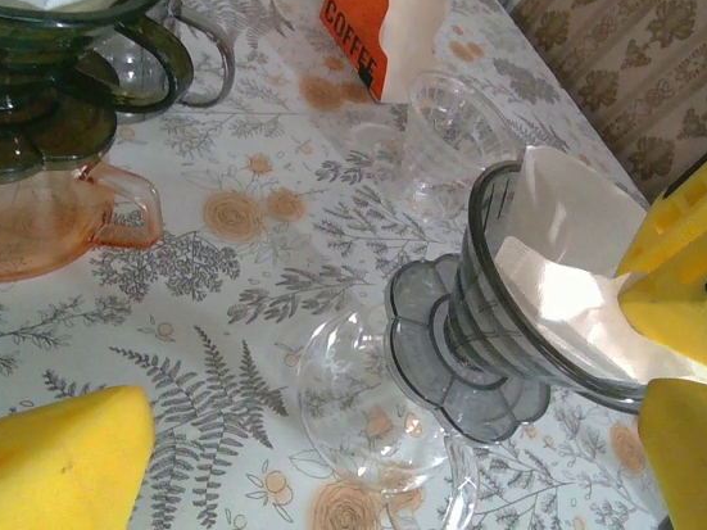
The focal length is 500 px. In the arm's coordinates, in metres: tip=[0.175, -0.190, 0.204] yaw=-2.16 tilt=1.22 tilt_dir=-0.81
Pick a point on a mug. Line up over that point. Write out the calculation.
Mug: at (140, 73)
Going straight down, the gripper lands: below the image
Gap right in the image ~ -0.090 m
Gap up in the image ~ 0.234 m
Image right, in the arm's axes = (cos(yaw), sin(yaw)) = (cos(-2.16), sin(-2.16)) = (-0.556, -0.831)
Image up, in the arm's axes = (-sin(yaw), cos(yaw)) = (0.831, -0.556)
Move = gap right * image right + gap up * image up = -0.090 * (-0.556, -0.831) + 0.234 * (0.831, -0.556) = (0.244, -0.055) m
Target = tip + move = (0.175, -0.190) + (0.244, -0.055) = (0.419, -0.245) m
Length of the move = sqrt(0.244**2 + (-0.055)**2) = 0.250 m
Lined up before moving (within 0.02 m)? 0.250 >= 0.02, so no
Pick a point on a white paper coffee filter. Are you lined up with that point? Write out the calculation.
White paper coffee filter: at (574, 222)
Going straight down, the gripper lands: below the image
Gap right in the image ~ 0.109 m
Gap up in the image ~ 0.107 m
Image right, in the arm's axes = (cos(yaw), sin(yaw)) = (cos(-2.16), sin(-2.16)) = (-0.556, -0.831)
Image up, in the arm's axes = (-sin(yaw), cos(yaw)) = (0.831, -0.556)
Move = gap right * image right + gap up * image up = 0.109 * (-0.556, -0.831) + 0.107 * (0.831, -0.556) = (0.028, -0.150) m
Target = tip + move = (0.175, -0.190) + (0.028, -0.150) = (0.203, -0.340) m
Length of the move = sqrt(0.028**2 + (-0.150)**2) = 0.153 m
Lined up (within 0.02 m)? 0.153 >= 0.02, so no
